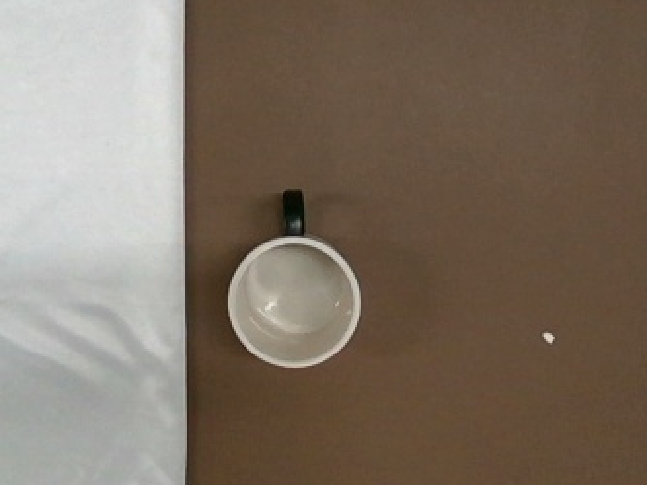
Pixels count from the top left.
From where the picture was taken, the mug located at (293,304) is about 62.4 centimetres away.
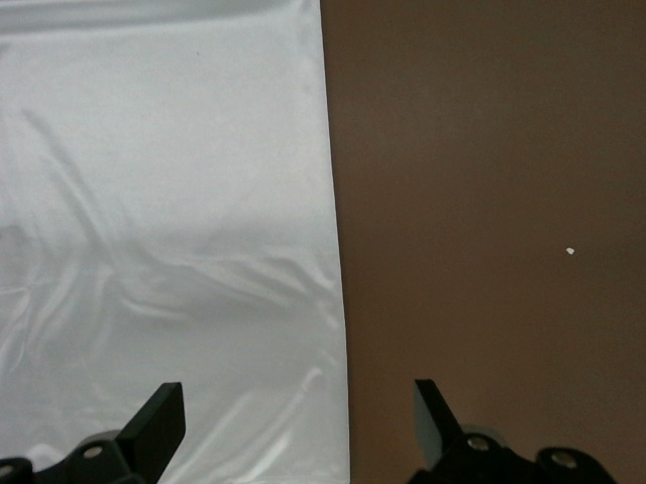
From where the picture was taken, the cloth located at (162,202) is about 49.2 centimetres away.
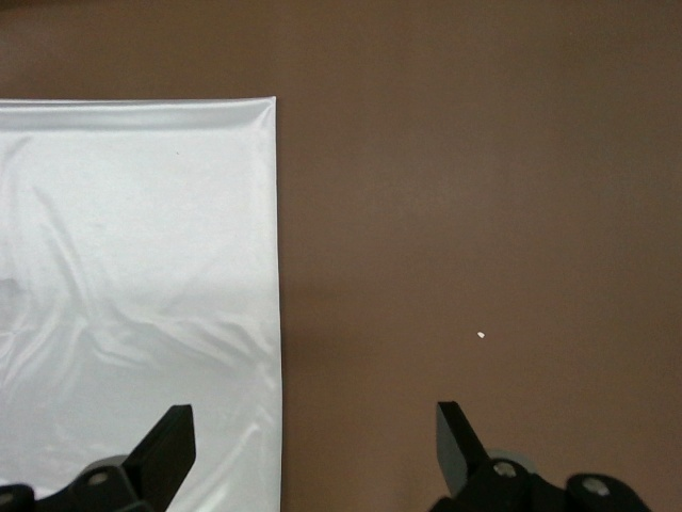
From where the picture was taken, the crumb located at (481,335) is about 61.9 centimetres away.
